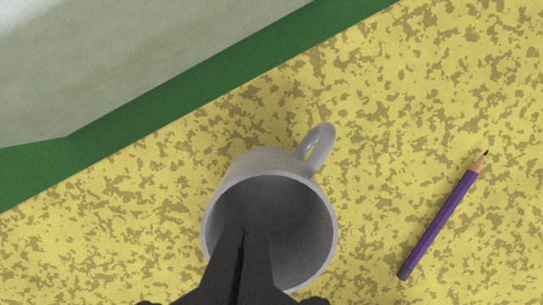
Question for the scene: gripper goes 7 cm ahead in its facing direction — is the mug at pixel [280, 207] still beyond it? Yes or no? yes
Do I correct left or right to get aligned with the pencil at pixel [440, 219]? right
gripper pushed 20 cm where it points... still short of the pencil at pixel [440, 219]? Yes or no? no
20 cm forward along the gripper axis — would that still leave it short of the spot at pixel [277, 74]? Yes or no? no
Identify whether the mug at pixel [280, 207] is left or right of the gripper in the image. right
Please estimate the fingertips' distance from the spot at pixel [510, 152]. 26.1 cm
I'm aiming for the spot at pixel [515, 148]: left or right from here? right
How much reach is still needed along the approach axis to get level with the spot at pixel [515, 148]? 12.4 cm
